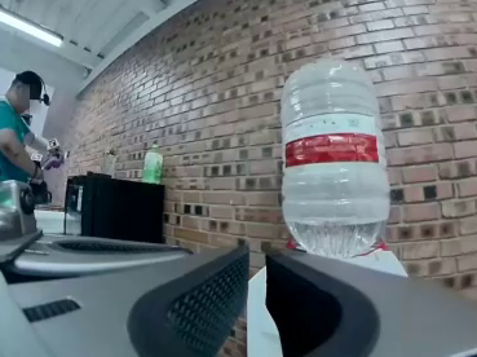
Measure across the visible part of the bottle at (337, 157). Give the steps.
True span ≈ 20.6 cm
Edge pixels: (284, 160), (384, 155)
Apparent span = √((384 - 284)² + (160 - 155)²) = 100 px
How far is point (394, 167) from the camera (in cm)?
54.1
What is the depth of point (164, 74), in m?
1.19
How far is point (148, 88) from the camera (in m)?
1.26
